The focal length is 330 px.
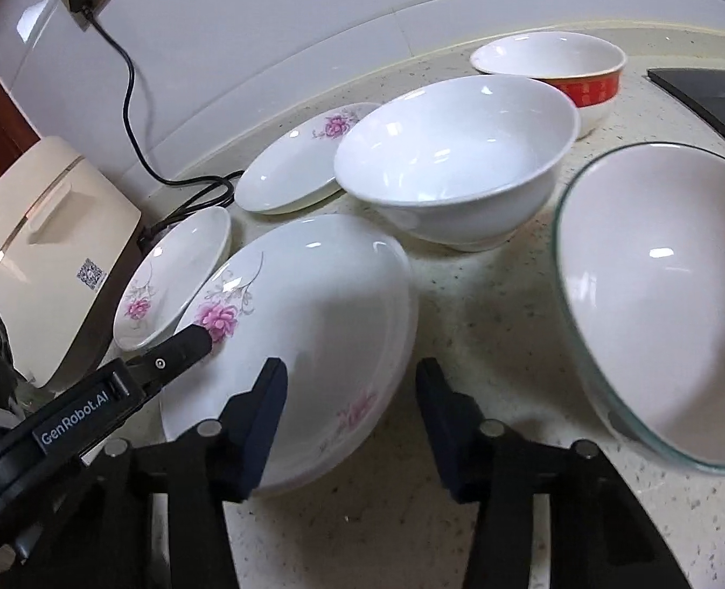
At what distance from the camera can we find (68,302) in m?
0.222

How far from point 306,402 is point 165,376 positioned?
70 millimetres

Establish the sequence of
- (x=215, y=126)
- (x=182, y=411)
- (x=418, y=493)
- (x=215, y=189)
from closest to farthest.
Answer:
(x=418, y=493), (x=182, y=411), (x=215, y=126), (x=215, y=189)

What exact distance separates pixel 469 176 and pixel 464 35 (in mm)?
198

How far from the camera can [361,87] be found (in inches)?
10.97

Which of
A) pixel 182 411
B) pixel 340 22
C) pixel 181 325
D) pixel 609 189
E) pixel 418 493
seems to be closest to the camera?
pixel 609 189

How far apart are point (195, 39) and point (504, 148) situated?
32.4 cm

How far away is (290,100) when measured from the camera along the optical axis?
0.988 feet

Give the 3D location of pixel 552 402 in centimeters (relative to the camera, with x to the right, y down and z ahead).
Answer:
(6.8, 3.8, 9.9)

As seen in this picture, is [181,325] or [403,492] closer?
[403,492]

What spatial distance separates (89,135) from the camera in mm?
312

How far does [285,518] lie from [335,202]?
0.195m

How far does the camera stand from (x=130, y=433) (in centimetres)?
18.0

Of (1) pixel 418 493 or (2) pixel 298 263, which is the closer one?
(1) pixel 418 493

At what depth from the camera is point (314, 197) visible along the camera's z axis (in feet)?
0.717

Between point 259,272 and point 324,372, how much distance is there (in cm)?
8.1

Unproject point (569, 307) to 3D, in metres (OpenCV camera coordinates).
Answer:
(0.045, 0.003, 0.062)

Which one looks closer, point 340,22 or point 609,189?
point 609,189

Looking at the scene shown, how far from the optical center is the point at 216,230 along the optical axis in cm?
26.9

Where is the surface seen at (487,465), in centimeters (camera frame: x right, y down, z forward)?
(3.0, 4.0, 6.6)

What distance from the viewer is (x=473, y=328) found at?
0.427 feet

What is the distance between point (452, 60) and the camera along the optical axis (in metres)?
0.245

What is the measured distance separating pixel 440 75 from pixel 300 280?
0.241m
